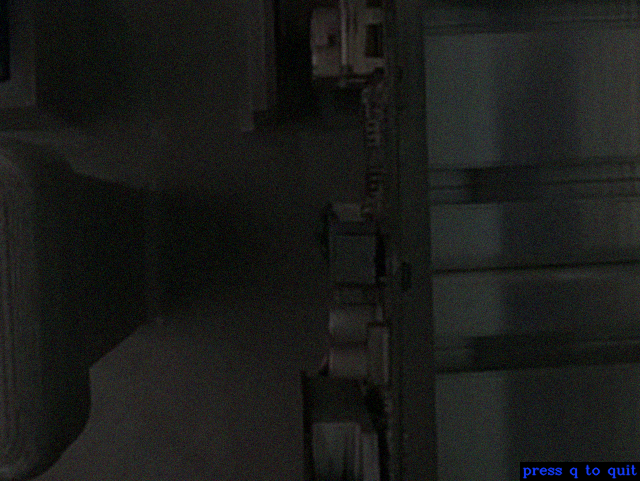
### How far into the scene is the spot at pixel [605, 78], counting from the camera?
About 224mm.

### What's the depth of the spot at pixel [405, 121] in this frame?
About 218mm.

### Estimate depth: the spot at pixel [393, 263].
About 142mm.

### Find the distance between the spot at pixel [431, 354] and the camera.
About 219mm.

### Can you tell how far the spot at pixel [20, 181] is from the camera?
About 75mm.

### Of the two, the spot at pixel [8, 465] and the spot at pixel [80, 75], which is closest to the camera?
The spot at pixel [8, 465].

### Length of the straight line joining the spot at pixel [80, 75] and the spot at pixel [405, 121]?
About 73mm.

